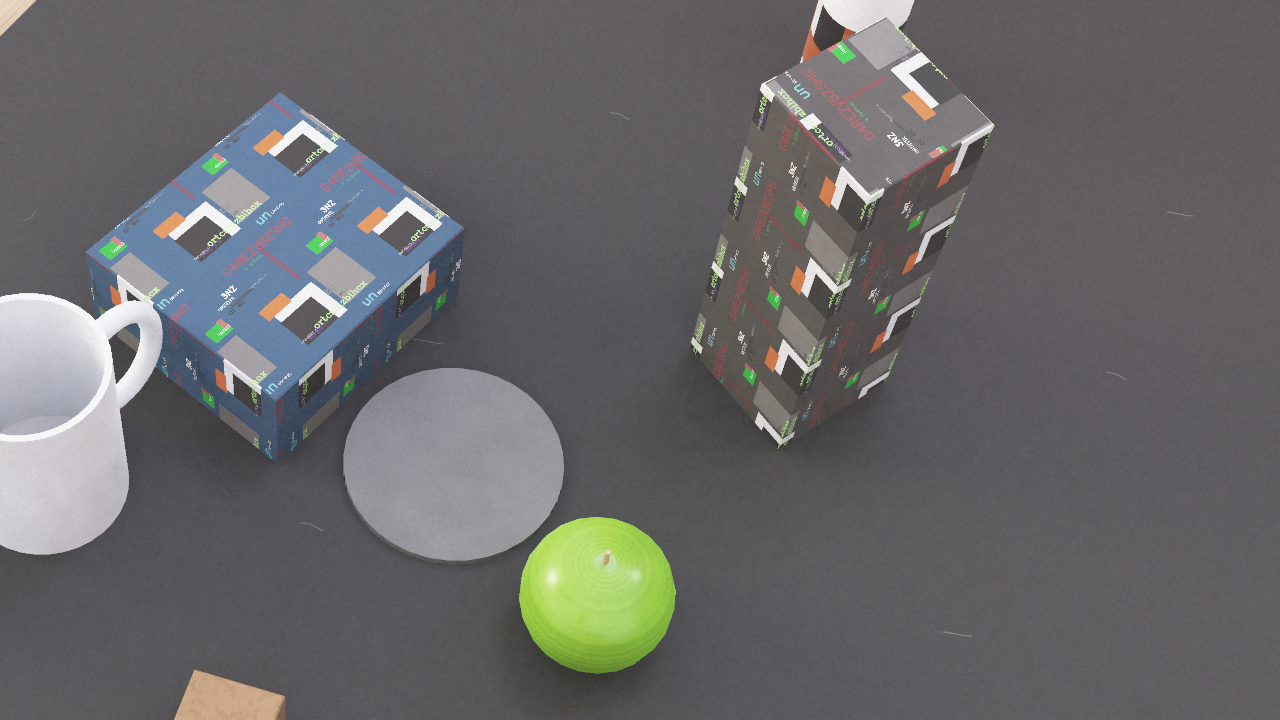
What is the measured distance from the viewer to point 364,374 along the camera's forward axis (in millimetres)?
1065

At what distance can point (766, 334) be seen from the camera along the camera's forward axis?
1034mm

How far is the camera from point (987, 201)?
1.18 meters

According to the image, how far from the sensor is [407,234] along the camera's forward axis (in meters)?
1.05

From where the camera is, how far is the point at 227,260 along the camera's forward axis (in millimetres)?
1029

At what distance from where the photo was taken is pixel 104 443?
37.78 inches

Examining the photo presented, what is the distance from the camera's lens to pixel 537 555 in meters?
0.98

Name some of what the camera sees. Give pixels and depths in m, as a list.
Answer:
- mug [46,391]: 1.018 m
- coaster [453,466]: 1.050 m

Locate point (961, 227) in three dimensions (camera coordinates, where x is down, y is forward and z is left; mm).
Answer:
(-70, 1169, -170)

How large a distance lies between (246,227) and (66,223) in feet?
0.38

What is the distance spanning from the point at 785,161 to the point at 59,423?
0.36m

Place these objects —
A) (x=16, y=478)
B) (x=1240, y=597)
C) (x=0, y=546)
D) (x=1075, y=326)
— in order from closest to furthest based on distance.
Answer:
(x=16, y=478) → (x=0, y=546) → (x=1240, y=597) → (x=1075, y=326)

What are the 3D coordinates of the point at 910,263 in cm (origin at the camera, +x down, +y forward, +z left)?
(-4.4, 99.9, -12.2)

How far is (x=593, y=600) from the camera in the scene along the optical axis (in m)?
0.96

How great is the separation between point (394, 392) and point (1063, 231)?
0.37 metres

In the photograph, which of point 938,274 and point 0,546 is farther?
point 938,274

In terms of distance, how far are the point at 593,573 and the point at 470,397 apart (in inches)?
5.74

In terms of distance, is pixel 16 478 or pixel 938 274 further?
pixel 938 274
